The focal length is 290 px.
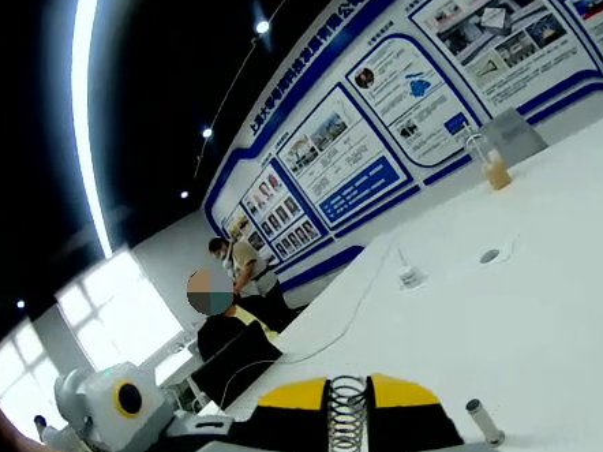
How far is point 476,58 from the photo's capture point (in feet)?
4.78

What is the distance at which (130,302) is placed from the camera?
156.57 inches

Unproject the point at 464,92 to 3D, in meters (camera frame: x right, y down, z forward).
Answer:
(1.113, -0.986, 1.645)

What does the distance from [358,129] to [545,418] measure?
249.1 cm

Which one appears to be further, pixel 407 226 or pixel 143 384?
pixel 407 226

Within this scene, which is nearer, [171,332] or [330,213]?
[330,213]

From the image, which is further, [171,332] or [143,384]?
[171,332]

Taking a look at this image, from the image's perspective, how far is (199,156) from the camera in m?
4.12

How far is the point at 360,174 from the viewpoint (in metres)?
2.59

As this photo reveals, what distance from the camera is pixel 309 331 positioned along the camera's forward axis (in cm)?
74.4

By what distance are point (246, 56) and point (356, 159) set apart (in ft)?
5.31

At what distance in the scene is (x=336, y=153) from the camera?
2653 millimetres

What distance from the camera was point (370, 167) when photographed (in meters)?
2.49

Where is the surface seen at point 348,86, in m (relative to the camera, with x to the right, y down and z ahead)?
(0.362, -1.200, 2.236)

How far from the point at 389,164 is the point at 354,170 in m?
0.37

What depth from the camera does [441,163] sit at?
2.04m

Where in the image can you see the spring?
(347, 417)

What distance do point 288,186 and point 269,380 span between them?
2.82 meters
